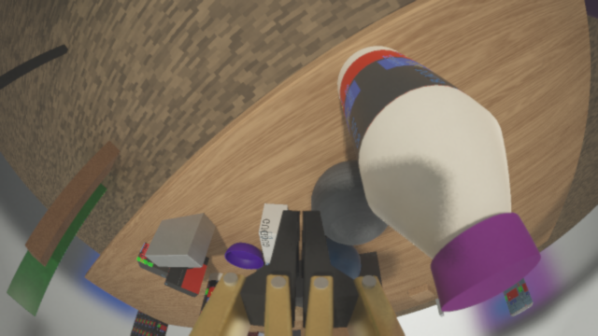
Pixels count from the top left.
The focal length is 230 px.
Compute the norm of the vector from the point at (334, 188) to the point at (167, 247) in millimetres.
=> About 201 mm
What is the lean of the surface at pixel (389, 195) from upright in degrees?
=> About 29 deg
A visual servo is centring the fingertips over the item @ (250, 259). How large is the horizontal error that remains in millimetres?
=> About 196 mm
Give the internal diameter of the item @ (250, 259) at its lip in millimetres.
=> About 50 mm
